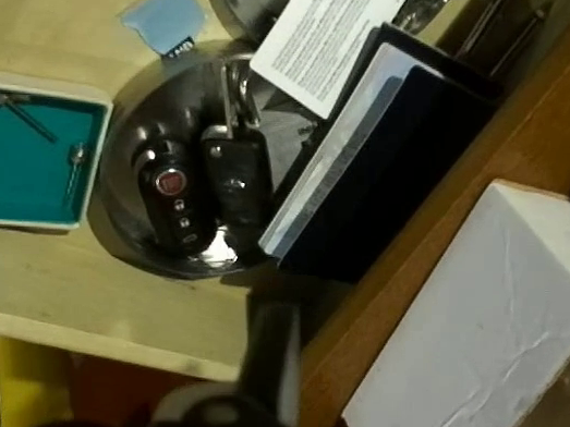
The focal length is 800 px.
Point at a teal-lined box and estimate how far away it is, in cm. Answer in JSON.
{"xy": [4, 147], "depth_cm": 36.5}
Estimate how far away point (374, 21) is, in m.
0.391
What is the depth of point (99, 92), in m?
0.365
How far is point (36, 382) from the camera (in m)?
0.681
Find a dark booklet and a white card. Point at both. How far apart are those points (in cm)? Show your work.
Dark booklet: pixel (380, 154), depth ≈ 39.6 cm
White card: pixel (336, 12), depth ≈ 37.8 cm
Difference across the image ≈ 6.8 cm
Depth difference = 39.6 − 37.8 = 1.8 cm
Total distance = √(difference across the image² + depth difference²) = √(6.8² + 1.8²) = 7.0 cm
